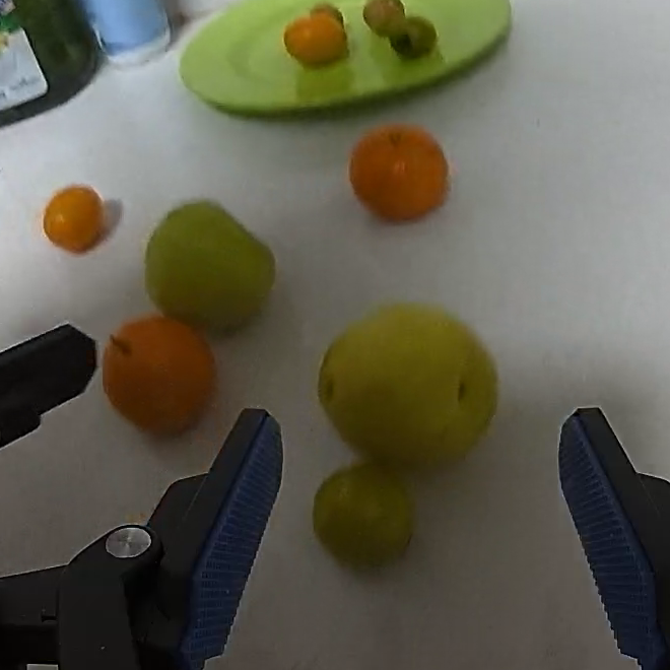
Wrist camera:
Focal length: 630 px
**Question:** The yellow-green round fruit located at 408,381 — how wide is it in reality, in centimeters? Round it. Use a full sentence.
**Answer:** The yellow-green round fruit located at 408,381 has a width of 5 cm.

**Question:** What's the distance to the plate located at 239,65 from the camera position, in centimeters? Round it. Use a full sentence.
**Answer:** The distance from the camera to the plate located at 239,65 is 40 cm.

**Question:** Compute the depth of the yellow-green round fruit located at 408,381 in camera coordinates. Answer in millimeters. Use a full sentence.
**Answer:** The yellow-green round fruit located at 408,381 has a depth from the camera of 166 mm.

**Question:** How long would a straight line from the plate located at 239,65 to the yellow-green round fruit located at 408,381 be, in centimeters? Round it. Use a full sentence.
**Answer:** The plate located at 239,65 and the yellow-green round fruit located at 408,381 are 30 cm apart.

